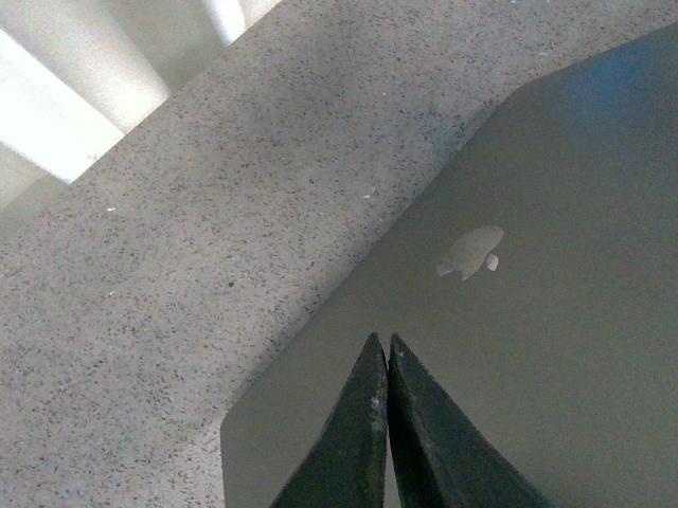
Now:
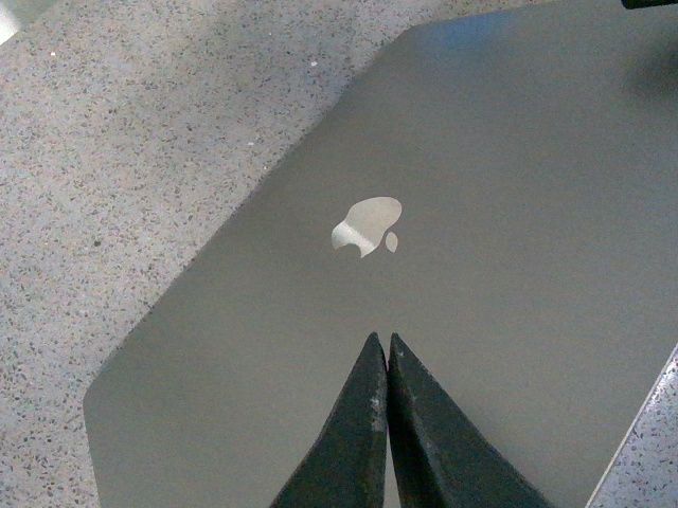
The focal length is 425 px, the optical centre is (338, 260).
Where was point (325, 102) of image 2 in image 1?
[437, 157]
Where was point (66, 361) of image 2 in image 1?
[203, 389]
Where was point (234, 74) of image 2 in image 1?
[352, 132]
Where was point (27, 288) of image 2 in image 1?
[172, 321]
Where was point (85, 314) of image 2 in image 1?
[220, 348]
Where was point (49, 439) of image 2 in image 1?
[189, 458]
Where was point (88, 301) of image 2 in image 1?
[223, 335]
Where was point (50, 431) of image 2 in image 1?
[190, 450]
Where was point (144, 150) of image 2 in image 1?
[272, 201]
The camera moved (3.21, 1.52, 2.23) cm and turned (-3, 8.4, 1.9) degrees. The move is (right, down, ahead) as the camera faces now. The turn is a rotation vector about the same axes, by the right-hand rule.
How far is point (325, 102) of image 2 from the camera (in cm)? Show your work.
Match in image 1: (437, 157)
Lens distortion: small
Corrected for the turn = (437, 157) rotated by (3, -8.4, -1.9) degrees = (370, 133)
Disparity in x = 370 - 325 = 45 px
Pixels from centre = 370 - 338 = 32 px
Depth = (focal length · move right - pixels from centre · move ahead) / disparity = (425 · 3.21 - 32 · 2.23) / 45 = (1364.25 - 71.36) / 45 = 1292.89 / 45 = 28.7 cm
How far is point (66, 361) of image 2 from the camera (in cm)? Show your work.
Match in image 1: (203, 389)
Lens distortion: small
Corrected for the turn = (203, 389) rotated by (3, -8.4, -1.9) degrees = (138, 377)
Disparity in x = 138 - 66 = 72 px
Pixels from centre = 138 - 338 = -200 px
Depth = (focal length · move right - pixels from centre · move ahead) / disparity = (425 · 3.21 - (-200) · 2.23) / 72 = (1364.25 - (-446)) / 72 = 1810.25 / 72 = 25.1 cm
